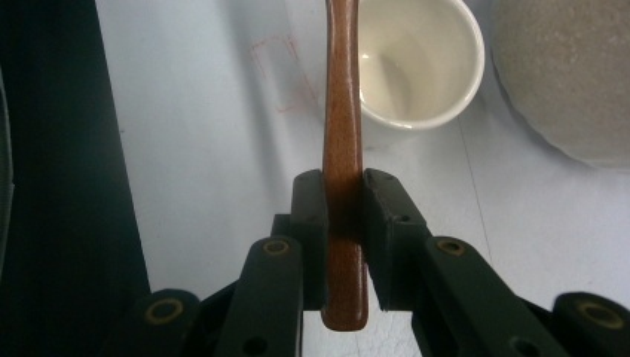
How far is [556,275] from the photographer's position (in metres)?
0.201

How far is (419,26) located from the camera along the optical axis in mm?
150

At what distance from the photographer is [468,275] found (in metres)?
0.061

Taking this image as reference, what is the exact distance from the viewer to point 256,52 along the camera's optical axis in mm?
193

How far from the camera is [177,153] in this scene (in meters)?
0.187

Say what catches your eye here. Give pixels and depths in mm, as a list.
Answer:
- small white cup [416, 60]: 171 mm
- brown wooden spoon [342, 112]: 91 mm

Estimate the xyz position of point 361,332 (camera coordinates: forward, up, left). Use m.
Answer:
(0.191, -0.092, -0.028)

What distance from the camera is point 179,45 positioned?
18.9 centimetres

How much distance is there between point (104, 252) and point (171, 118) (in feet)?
0.278

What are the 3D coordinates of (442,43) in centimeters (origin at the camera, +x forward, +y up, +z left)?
(14.6, 6.1, -5.8)

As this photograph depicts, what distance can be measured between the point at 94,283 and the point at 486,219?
0.234 metres

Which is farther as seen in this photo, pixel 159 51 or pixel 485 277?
pixel 159 51

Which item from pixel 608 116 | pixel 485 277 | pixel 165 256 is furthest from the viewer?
pixel 165 256

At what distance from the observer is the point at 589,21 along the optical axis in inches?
4.89

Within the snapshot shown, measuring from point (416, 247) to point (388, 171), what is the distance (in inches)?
4.98

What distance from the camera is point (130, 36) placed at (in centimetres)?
18.7

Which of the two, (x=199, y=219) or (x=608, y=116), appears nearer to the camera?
(x=608, y=116)

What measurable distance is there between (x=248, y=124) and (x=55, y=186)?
0.113m
